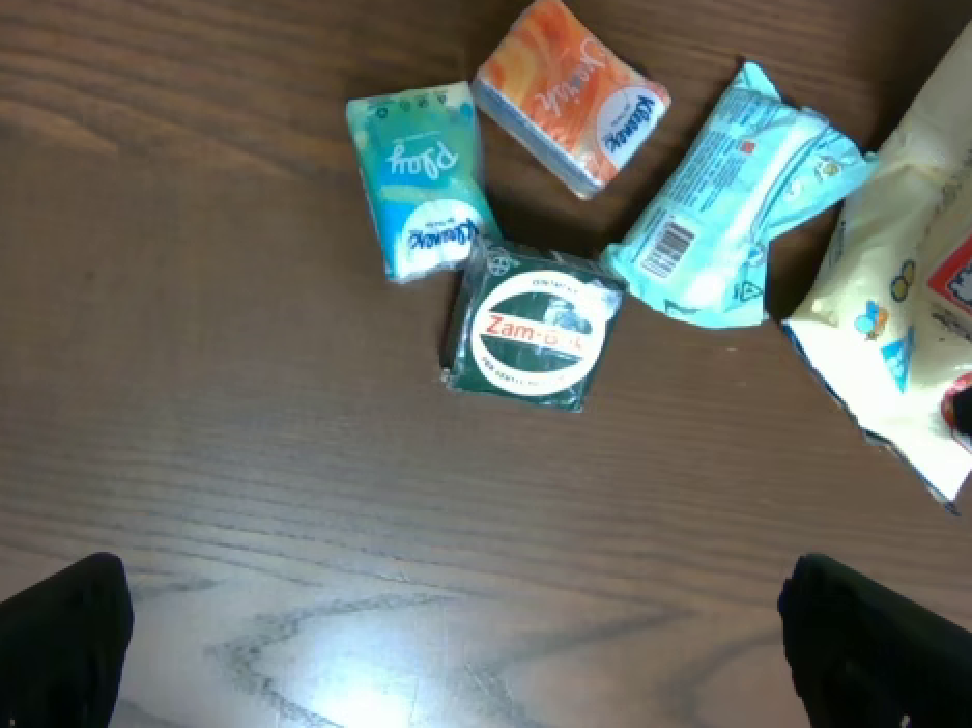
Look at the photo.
[request] Which horizontal and vertical shift centers the end effector on the teal packet at (772,166) in mm? Roughly is fine. Positive means right and down.
[reply] 138, -18
[request] I need to line up with the orange pack at (579,106). How far sideways in mm? Roughly is fine. Count right as positive.
[reply] 53
[request] Need depth of the orange pack at (579,106) from the camera. (in mm) Roughly is fine.
[reply] 283
[request] How far is the orange pack at (579,106) from the tool's pointing line, up or down, in the wrist camera image in mm? Roughly is fine. Count down as positive.
[reply] -42
